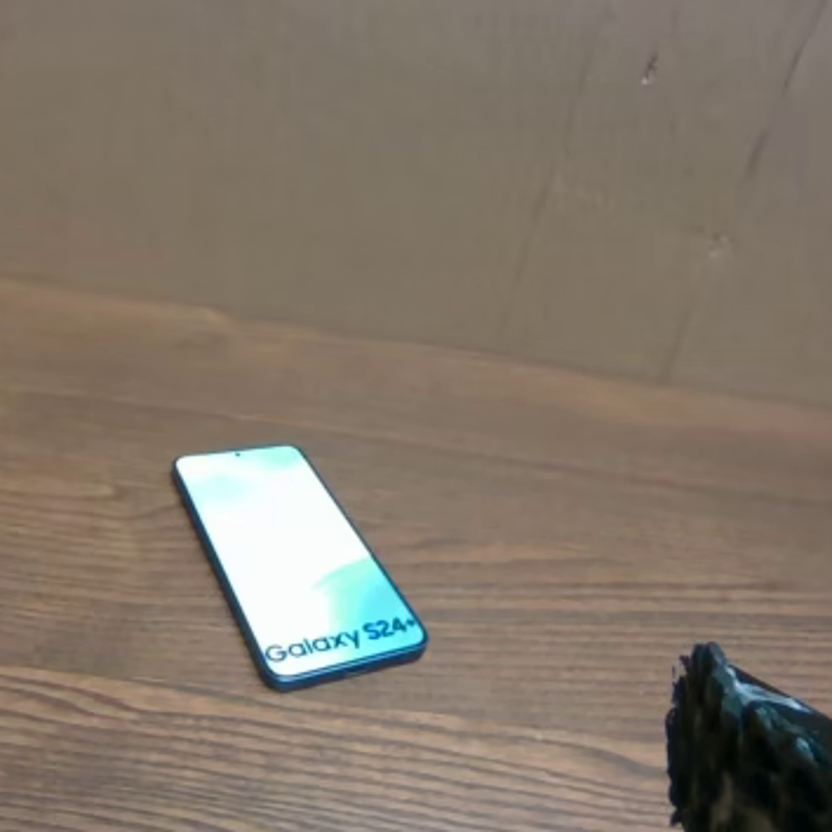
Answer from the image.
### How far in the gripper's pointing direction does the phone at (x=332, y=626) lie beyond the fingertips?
roughly 0.185 meters

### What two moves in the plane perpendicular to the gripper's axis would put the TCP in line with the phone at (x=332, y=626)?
0.005 meters to the right, 0.149 meters down

